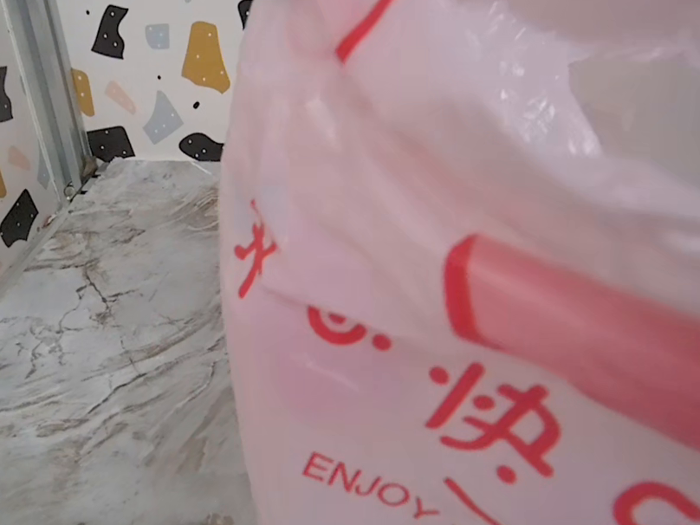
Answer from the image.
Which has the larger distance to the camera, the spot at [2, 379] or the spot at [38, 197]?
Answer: the spot at [38, 197]
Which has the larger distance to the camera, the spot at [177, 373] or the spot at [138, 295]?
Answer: the spot at [138, 295]
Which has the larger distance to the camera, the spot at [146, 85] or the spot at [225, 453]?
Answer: the spot at [146, 85]
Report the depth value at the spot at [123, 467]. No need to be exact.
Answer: approx. 25 centimeters
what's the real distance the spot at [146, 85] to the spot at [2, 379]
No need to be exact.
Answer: approx. 29 centimeters
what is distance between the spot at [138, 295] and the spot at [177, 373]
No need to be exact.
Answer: approx. 7 centimeters
